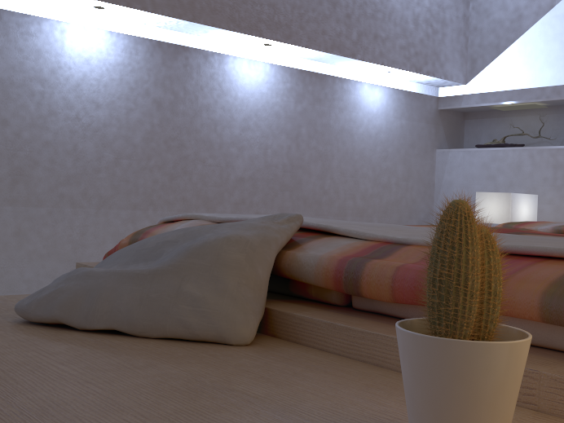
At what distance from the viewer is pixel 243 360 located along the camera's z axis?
3.85ft

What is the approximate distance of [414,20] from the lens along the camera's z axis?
14.3 feet

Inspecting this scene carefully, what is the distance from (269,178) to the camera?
3.97 metres

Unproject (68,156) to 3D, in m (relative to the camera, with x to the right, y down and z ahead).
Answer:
(-0.95, -0.25, 3.23)

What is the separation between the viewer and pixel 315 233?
165 centimetres

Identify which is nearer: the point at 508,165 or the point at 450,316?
the point at 450,316

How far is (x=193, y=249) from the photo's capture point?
54.5 inches

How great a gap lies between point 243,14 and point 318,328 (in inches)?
100

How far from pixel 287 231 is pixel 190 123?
2217 mm

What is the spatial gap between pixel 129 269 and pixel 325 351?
41 centimetres

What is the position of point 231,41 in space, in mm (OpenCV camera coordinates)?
(-265, -884, 3738)

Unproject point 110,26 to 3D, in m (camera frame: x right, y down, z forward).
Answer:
(-0.80, -0.86, 3.33)

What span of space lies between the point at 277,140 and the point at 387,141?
902mm

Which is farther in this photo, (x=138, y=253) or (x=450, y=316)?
(x=138, y=253)

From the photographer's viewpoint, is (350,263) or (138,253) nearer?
(350,263)

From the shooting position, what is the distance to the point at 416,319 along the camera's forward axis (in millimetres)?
847

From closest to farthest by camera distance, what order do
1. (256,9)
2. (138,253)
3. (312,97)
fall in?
(138,253) → (256,9) → (312,97)

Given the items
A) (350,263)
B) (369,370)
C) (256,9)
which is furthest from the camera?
(256,9)

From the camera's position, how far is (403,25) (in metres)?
4.29

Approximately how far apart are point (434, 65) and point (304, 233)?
10.2 ft

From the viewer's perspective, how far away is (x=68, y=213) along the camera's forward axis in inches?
128

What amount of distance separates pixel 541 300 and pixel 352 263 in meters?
0.39

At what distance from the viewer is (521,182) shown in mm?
4380
